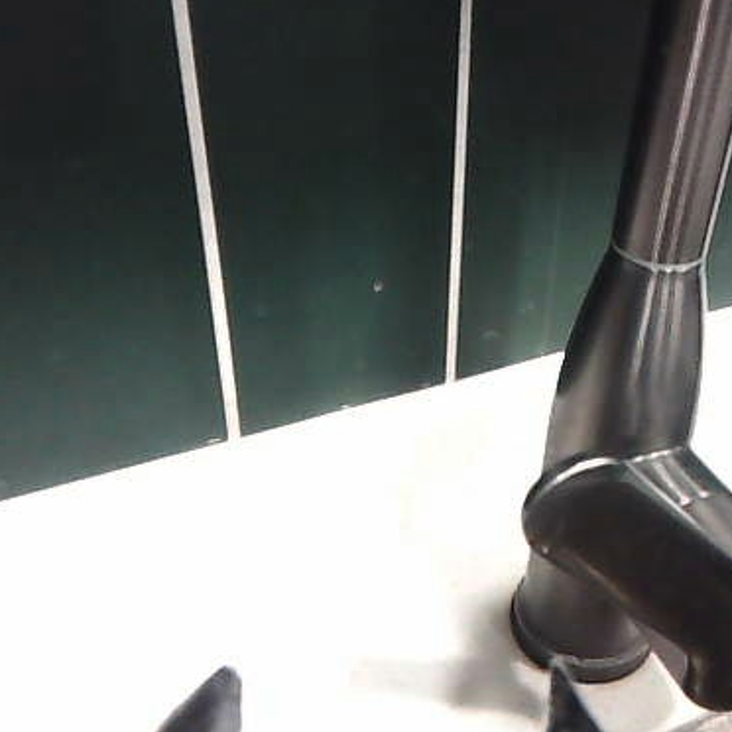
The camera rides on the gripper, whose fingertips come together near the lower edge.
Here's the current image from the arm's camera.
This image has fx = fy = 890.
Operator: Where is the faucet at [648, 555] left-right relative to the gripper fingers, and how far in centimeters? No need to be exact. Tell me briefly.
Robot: Looks like 4 cm to the right.
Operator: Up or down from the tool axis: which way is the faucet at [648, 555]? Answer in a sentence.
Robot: In the tool frame, pointing straight at the faucet at [648, 555] requires the gripper to move down.
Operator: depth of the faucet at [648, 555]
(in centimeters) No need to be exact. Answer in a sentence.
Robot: The camera is 17 cm from the faucet at [648, 555].
